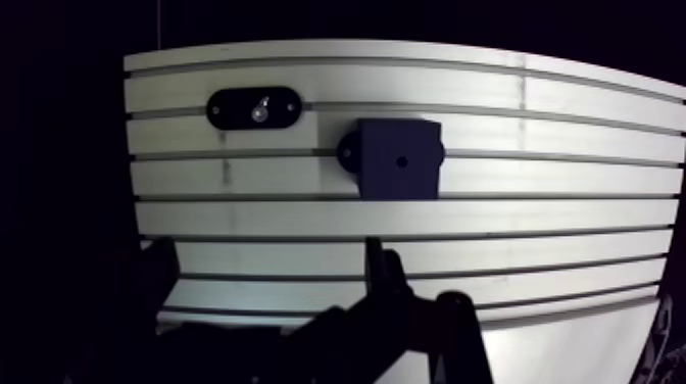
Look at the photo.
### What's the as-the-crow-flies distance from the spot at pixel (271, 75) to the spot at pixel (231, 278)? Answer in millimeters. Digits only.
247

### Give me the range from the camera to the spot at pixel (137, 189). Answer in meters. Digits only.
0.430

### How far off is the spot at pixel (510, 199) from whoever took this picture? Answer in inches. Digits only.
17.6

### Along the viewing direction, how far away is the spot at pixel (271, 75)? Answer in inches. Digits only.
15.9

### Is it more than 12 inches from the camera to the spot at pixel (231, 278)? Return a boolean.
true

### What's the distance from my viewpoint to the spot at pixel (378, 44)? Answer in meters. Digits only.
0.397

